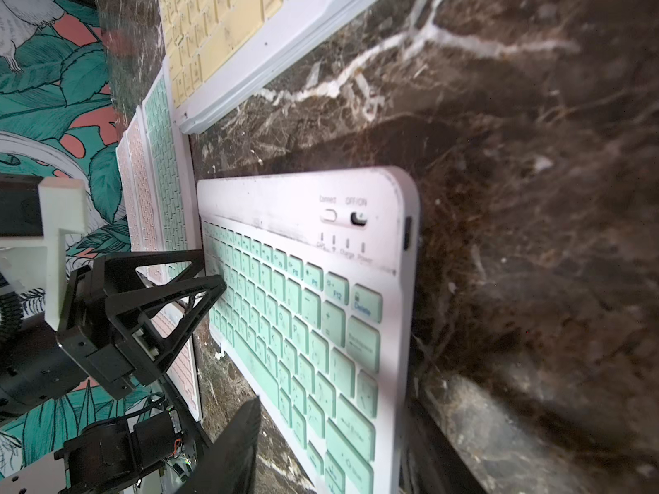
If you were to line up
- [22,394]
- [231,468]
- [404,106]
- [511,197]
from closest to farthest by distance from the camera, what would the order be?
[231,468], [511,197], [404,106], [22,394]

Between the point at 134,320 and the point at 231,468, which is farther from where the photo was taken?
the point at 134,320

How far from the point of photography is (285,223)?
14.0 cm

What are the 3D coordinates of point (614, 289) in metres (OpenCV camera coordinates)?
(0.073, 0.010, 0.071)

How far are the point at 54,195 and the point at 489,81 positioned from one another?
22.7 centimetres

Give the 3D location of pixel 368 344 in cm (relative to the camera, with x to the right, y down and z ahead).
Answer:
(1.4, 3.2, 9.8)

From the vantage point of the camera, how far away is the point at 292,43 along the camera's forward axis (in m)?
0.130

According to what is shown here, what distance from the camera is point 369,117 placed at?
12.0cm

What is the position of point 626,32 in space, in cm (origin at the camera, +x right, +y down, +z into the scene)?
(6.8, -4.6, 6.6)

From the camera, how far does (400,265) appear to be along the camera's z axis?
86mm

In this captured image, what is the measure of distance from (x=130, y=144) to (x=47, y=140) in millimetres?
257

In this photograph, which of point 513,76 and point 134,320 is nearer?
point 513,76

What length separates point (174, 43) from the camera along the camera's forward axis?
224mm

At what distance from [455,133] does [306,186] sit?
0.060 metres

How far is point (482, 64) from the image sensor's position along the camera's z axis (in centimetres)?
8.7

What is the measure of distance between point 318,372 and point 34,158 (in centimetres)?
74.3

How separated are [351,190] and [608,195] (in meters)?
0.069

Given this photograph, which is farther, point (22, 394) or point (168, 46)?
point (168, 46)

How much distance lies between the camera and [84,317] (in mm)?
179

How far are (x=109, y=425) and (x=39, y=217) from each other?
1.227 ft

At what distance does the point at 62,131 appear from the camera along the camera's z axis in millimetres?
569

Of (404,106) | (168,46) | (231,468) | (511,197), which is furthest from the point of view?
(168,46)

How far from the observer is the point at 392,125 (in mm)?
112
